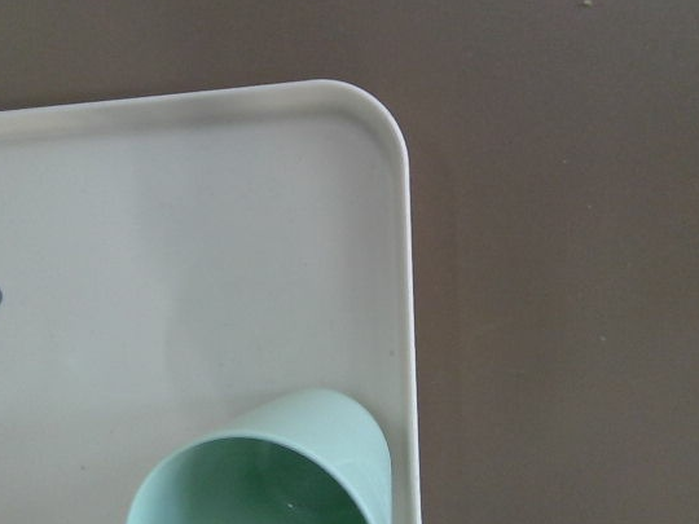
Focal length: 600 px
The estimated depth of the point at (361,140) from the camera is 23 centimeters.
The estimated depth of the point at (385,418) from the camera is 24 centimeters.
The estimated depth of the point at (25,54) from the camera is 26 centimeters.
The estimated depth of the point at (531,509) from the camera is 23 centimeters.
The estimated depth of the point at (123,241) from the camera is 26 centimeters.
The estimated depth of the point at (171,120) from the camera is 25 centimeters.
